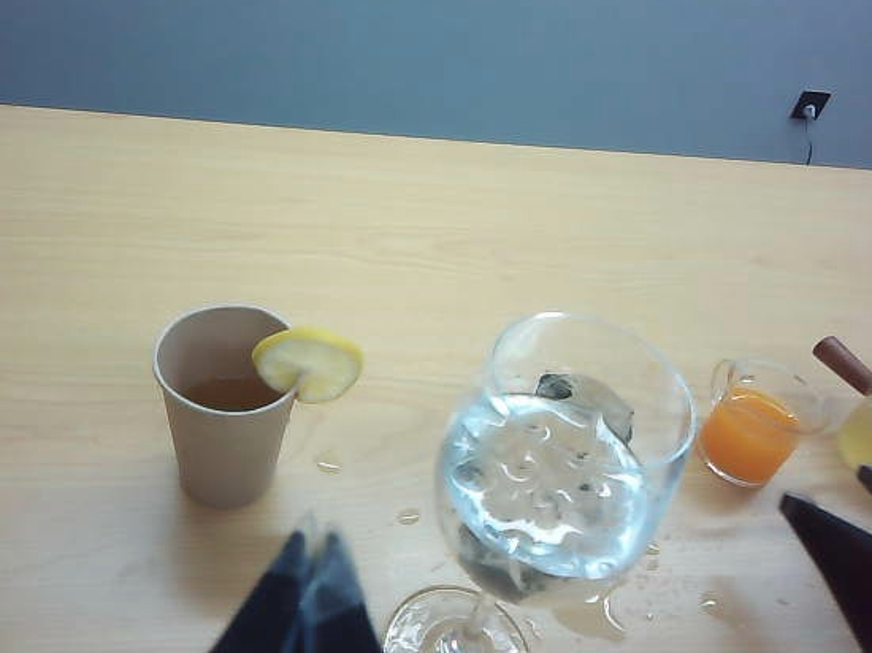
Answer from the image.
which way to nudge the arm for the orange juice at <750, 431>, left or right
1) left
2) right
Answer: 2
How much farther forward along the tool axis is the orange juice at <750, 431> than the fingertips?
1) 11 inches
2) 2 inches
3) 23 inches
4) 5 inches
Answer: 1
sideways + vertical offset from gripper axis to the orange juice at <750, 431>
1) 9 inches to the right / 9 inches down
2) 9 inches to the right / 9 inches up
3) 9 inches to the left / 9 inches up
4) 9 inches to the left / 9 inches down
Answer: 1
